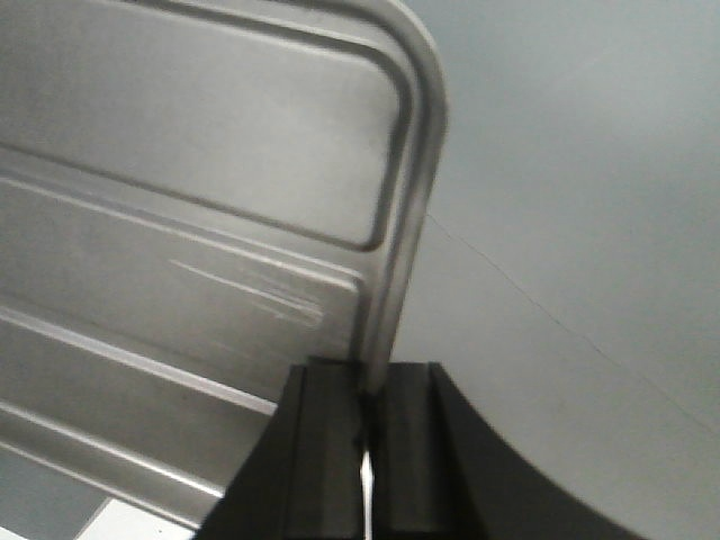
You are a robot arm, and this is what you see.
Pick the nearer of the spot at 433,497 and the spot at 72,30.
I'd say the spot at 433,497.
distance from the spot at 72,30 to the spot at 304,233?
The distance is about 0.064m.
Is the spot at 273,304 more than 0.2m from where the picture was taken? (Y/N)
N
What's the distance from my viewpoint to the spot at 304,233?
Estimated at 0.117m.
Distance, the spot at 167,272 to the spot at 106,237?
Straight line: 0.016m.
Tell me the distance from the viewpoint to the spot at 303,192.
I'd say 0.114m.
